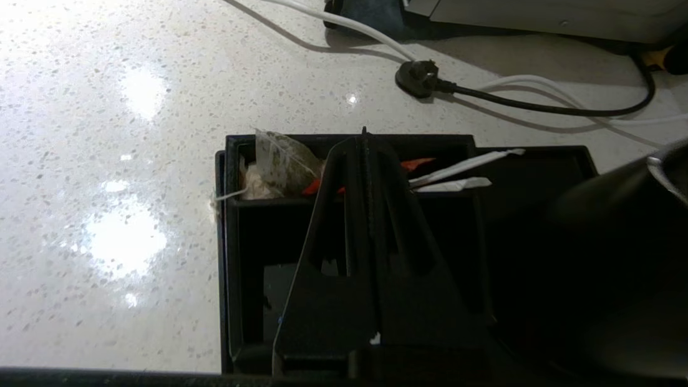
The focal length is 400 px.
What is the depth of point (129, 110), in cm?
30.8
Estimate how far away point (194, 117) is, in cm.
31.9
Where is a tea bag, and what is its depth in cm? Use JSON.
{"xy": [289, 165], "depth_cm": 21.9}
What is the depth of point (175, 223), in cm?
28.3
